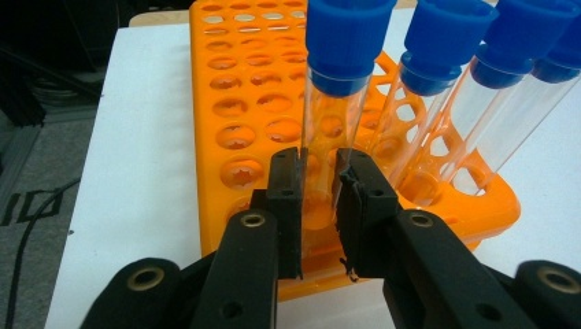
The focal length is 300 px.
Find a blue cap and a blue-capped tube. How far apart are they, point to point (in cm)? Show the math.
Blue cap: at (347, 23), depth ≈ 4.8 cm
Blue-capped tube: at (530, 23), depth ≈ 6.5 cm
Gap across the image ≈ 4.5 cm
Depth gap = 6.5 - 4.8 = 1.7 cm
Straight-line distance = sqrt(gap across the image^2 + depth gap^2) = sqrt(4.5^2 + 1.7^2) = 4.8 cm
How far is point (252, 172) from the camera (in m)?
0.124
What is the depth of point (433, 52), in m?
0.061
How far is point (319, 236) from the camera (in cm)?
9.1
